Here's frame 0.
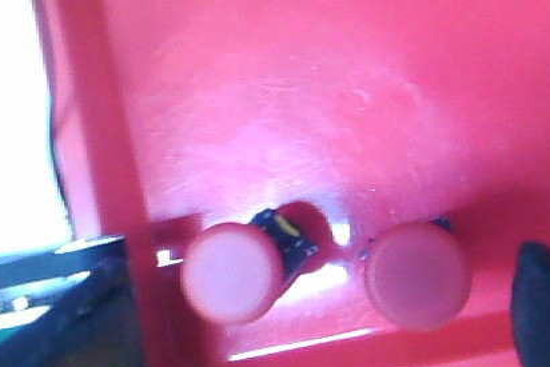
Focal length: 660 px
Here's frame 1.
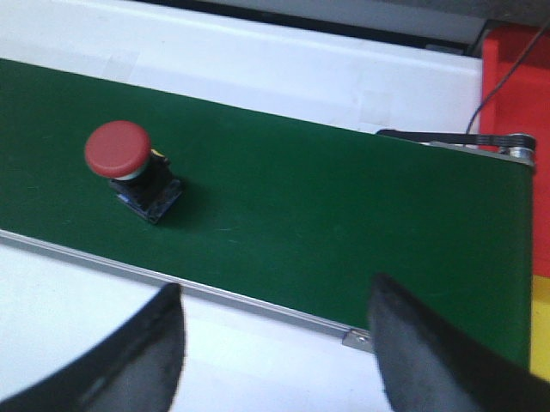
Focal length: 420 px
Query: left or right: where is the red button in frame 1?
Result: left
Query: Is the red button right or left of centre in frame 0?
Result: right
